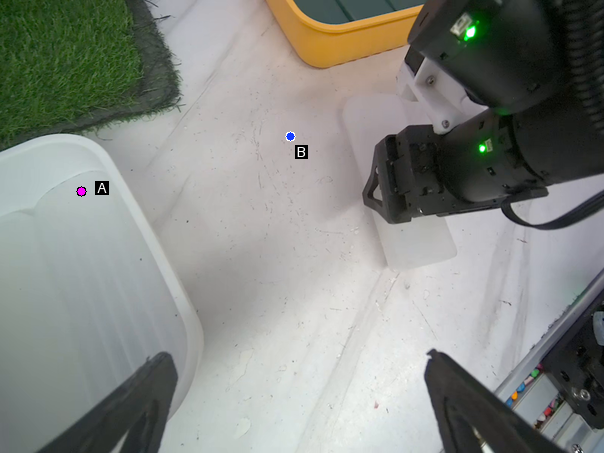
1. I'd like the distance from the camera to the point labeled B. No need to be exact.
33 cm
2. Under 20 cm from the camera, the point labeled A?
no
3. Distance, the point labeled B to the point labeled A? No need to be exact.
23 cm
